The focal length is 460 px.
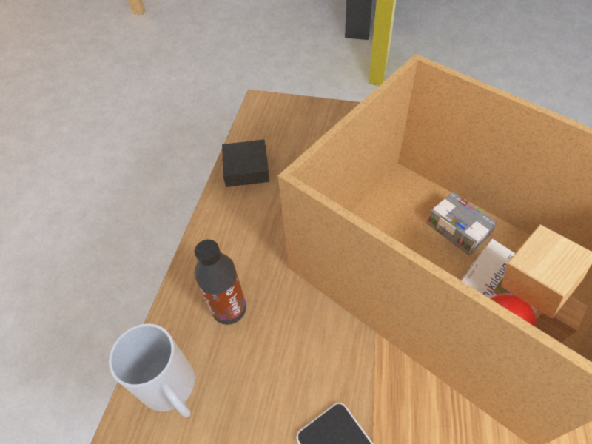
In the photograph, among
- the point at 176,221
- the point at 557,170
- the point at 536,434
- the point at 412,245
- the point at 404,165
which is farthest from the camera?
the point at 176,221

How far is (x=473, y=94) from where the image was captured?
640 mm

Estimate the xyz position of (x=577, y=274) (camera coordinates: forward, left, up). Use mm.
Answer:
(480, -293, -55)

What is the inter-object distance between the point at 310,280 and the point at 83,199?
137.4 cm

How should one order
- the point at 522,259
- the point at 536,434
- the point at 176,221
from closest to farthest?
1. the point at 522,259
2. the point at 536,434
3. the point at 176,221

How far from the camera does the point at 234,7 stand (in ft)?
8.282

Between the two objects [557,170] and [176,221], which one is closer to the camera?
[557,170]

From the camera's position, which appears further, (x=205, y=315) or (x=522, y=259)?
(x=205, y=315)

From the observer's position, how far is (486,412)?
588 mm

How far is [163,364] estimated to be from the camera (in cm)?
64.5

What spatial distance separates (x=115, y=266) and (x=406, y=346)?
4.064 ft

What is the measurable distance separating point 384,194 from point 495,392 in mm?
369

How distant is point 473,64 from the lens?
213.8 centimetres

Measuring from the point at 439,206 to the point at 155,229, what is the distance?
3.931 ft

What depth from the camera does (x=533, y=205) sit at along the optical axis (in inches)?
27.38

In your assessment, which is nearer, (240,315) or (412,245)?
(240,315)

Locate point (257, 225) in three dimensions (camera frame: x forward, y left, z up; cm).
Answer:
(78.1, 6.6, -0.6)

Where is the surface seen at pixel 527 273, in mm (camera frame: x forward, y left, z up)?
(494, -248, -55)

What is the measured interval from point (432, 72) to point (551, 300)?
1.152 feet

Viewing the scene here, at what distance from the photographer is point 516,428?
560 mm

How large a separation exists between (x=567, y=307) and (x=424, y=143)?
333 mm

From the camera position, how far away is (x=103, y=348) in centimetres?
142.0

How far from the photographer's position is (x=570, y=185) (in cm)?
63.1
